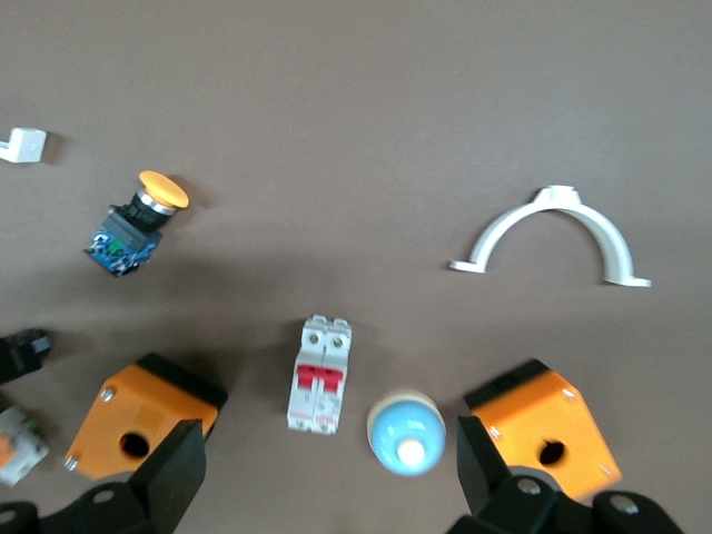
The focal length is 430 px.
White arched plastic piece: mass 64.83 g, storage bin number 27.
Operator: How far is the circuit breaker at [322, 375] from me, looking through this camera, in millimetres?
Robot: 286
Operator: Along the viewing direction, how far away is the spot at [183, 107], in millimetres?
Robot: 335
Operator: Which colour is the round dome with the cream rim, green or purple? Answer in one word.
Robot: Blue
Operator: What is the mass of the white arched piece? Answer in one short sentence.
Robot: The white arched piece has a mass of 64.83 g.
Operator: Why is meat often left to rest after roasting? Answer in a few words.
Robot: To help it keep its juices
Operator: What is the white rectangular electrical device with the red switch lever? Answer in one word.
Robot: Breaker
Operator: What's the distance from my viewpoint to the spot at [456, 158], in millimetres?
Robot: 340
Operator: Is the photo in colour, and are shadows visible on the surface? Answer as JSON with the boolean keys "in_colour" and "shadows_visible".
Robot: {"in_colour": true, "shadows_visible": true}
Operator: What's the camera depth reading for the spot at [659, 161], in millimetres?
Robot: 341
